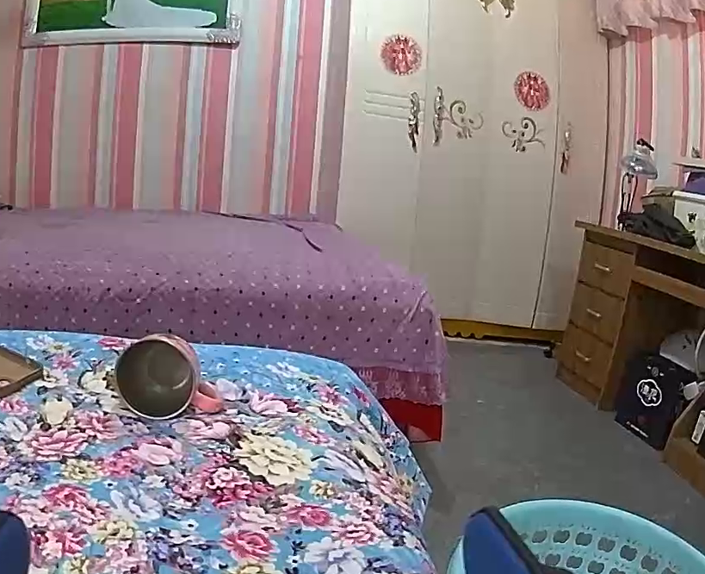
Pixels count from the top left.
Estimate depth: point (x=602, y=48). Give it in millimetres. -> Roughly 2711 mm
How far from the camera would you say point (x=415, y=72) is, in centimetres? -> Roughly 250.6 cm
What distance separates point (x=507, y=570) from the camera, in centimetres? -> Roughly 9.2 cm
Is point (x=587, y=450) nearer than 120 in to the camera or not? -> Yep
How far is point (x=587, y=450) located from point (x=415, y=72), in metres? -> Roughly 1.870 m
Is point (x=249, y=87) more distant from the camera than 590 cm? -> Nope
